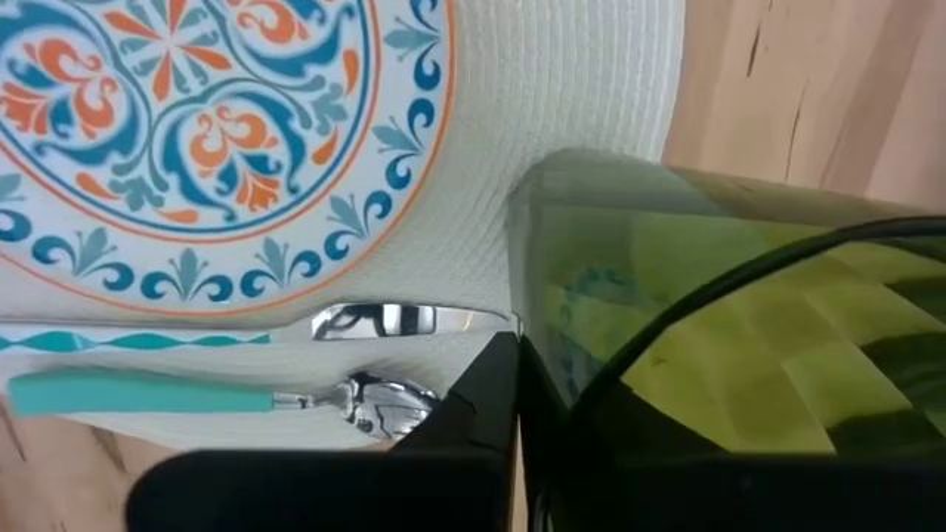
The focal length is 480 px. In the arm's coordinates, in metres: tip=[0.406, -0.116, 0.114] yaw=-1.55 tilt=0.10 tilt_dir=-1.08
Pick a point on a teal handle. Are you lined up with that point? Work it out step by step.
Teal handle: at (64, 390)
Where the gripper would land: (477, 235)
Gap right in the picture ≈ -0.184 m
Gap up in the picture ≈ -0.064 m
Picture right, in the arm's axes = (cos(yaw), sin(yaw)) = (cos(-1.55), sin(-1.55)) = (0.021, -1.000)
Picture up, in the arm's axes = (-sin(yaw), cos(yaw)) = (1.000, 0.021)
Move = gap right × picture right + gap up × picture up = -0.184 × (0.021, -1.000) + (-0.064) × (1.000, 0.021) = (-0.068, 0.183) m
New position = tip + move = (0.406, -0.116) + (-0.068, 0.183) = (0.338, 0.067) m
Distance to move = √((-0.068)² + 0.183²) = 0.195 m
Lined up (within 0.02 m)? 0.195 ≥ 0.02, so no
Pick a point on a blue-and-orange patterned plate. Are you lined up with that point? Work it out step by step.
Blue-and-orange patterned plate: at (222, 124)
Where the gripper would land: (477, 235)
Gap right in the picture ≈ -0.099 m
Gap up in the picture ≈ 0.048 m
Picture right, in the arm's axes = (cos(yaw), sin(yaw)) = (cos(-1.55), sin(-1.55)) = (0.021, -1.000)
Picture up, in the arm's axes = (-sin(yaw), cos(yaw)) = (1.000, 0.021)
Move = gap right × picture right + gap up × picture up = -0.099 × (0.021, -1.000) + 0.048 × (1.000, 0.021) = (0.046, 0.100) m
New position = tip + move = (0.406, -0.116) + (0.046, 0.100) = (0.452, -0.016) m
Distance to move = √(0.046² + 0.100²) = 0.110 m
Lined up (within 0.02 m)? 0.110 ≥ 0.02, so no
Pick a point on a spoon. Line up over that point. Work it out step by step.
Spoon: at (382, 404)
Where the gripper would land: (477, 235)
Gap right in the picture ≈ -0.046 m
Gap up in the picture ≈ -0.078 m
Picture right, in the arm's axes = (cos(yaw), sin(yaw)) = (cos(-1.55), sin(-1.55)) = (0.021, -1.000)
Picture up, in the arm's axes = (-sin(yaw), cos(yaw)) = (1.000, 0.021)
Move = gap right × picture right + gap up × picture up = -0.046 × (0.021, -1.000) + (-0.078) × (1.000, 0.021) = (-0.079, 0.044) m
New position = tip + move = (0.406, -0.116) + (-0.079, 0.044) = (0.327, -0.072) m
Distance to move = √((-0.079)² + 0.044²) = 0.090 m
Lined up before the move (within 0.02 m)? 0.090 ≥ 0.02, so no
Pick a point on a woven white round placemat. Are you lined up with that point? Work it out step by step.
Woven white round placemat: at (566, 61)
Where the gripper would land: (477, 235)
Gap right in the picture ≈ 0.037 m
Gap up in the picture ≈ 0.072 m
Picture right, in the arm's axes = (cos(yaw), sin(yaw)) = (cos(-1.55), sin(-1.55)) = (0.021, -1.000)
Picture up, in the arm's axes = (-sin(yaw), cos(yaw)) = (1.000, 0.021)
Move = gap right × picture right + gap up × picture up = 0.037 × (0.021, -1.000) + 0.072 × (1.000, 0.021) = (0.073, -0.035) m
New position = tip + move = (0.406, -0.116) + (0.073, -0.035) = (0.479, -0.151) m
Distance to move = √(0.073² + (-0.035)²) = 0.081 m
Lined up (within 0.02 m)? 0.081 ≥ 0.02, so no
